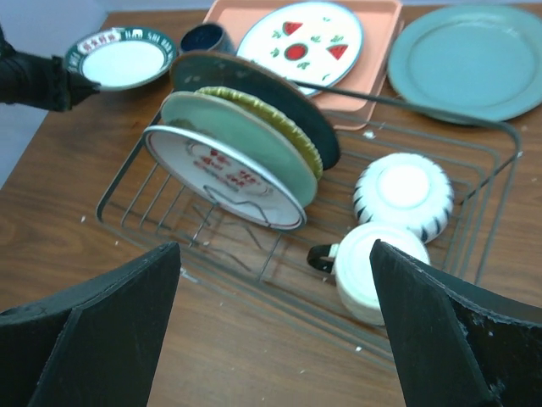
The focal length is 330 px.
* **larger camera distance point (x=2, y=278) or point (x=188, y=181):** point (x=2, y=278)
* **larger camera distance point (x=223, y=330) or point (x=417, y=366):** point (x=223, y=330)
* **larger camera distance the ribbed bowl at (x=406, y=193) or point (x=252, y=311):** point (x=252, y=311)
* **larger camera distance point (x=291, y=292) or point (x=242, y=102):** point (x=291, y=292)
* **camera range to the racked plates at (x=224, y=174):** 0.388 m
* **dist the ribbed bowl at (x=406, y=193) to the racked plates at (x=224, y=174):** 0.201 m
